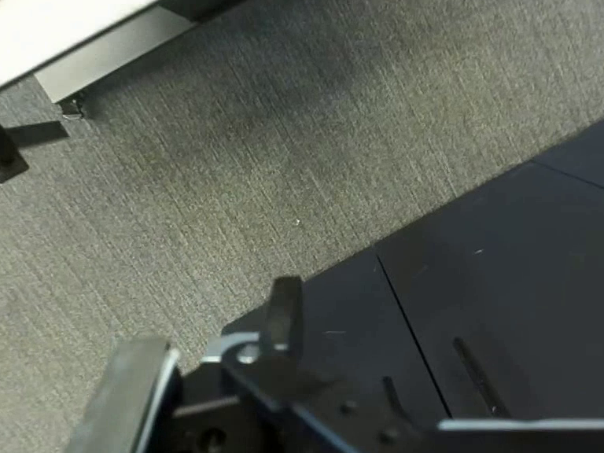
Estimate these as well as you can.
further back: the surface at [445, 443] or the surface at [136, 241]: The surface at [136, 241]
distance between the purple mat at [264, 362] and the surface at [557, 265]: No purple mat visible
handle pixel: [481, 379]
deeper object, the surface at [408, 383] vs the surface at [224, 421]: The surface at [408, 383]
